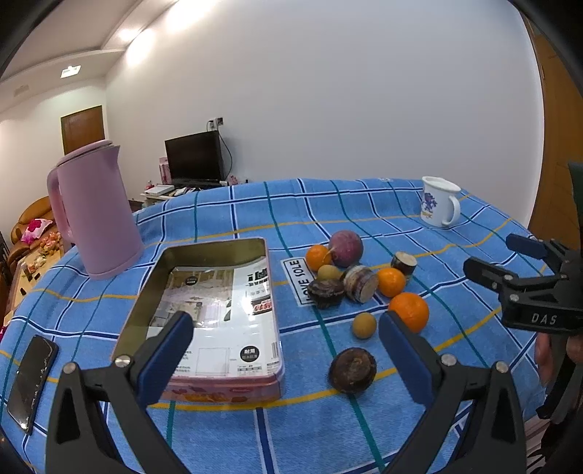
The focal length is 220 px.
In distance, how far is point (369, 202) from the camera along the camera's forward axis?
47.9cm

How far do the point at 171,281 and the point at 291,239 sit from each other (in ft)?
0.685

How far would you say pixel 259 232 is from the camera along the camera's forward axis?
40.8 centimetres

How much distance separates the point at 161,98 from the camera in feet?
5.840

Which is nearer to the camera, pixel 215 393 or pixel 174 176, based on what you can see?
pixel 215 393

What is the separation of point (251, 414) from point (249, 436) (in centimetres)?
2.1

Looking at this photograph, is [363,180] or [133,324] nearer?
[133,324]

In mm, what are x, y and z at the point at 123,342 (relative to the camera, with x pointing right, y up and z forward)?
(-149, -85, 152)

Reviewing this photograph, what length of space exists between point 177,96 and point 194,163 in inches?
32.90

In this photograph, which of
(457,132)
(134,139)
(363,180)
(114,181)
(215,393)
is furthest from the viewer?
(134,139)

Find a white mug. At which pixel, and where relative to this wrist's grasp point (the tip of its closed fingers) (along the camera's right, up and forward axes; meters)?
[439,200], offset (0.331, 0.140, 0.258)

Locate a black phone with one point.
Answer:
[33, 381]

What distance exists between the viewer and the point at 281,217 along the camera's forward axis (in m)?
0.443

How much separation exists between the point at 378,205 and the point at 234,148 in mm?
1574

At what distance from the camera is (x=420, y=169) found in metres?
1.141

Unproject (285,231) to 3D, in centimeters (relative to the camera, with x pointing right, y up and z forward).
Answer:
(0.0, 3.3, 40.8)

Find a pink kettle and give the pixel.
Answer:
(92, 210)

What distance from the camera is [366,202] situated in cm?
47.8

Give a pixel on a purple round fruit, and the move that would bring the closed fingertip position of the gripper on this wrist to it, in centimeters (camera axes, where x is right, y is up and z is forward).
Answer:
[345, 247], offset (8.1, 3.7, 16.0)

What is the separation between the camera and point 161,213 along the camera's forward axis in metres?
0.428

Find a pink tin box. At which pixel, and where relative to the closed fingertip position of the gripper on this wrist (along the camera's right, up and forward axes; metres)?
(204, 309), offset (-0.096, -0.037, 0.117)

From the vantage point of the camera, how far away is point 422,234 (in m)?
0.378
